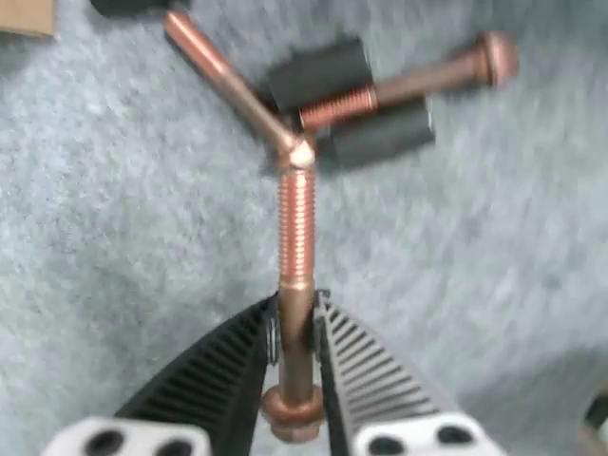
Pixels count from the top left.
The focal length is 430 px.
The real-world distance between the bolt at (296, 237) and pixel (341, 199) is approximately 2.1 inches.
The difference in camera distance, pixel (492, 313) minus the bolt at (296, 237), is 2.2 inches.
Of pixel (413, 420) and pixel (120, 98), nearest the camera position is pixel (413, 420).
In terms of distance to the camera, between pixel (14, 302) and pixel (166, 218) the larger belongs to pixel (14, 302).
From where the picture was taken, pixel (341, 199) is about 6.7 inches away.
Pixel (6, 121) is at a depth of 7.1 inches.
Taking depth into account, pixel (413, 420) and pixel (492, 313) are 4.8 inches apart.
